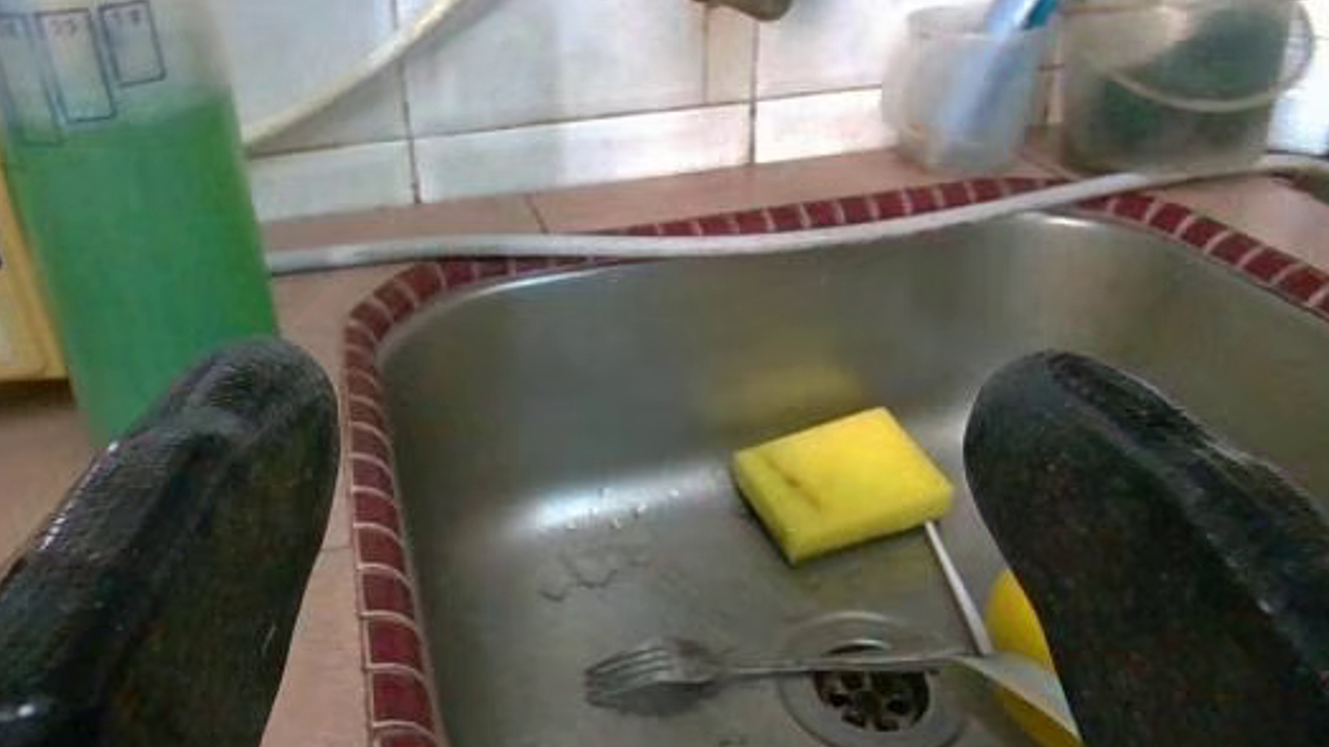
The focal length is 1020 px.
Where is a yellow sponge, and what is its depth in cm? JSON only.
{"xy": [839, 484], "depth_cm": 53.0}
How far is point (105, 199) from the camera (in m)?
0.249
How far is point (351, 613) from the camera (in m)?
0.281
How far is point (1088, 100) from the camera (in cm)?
52.2
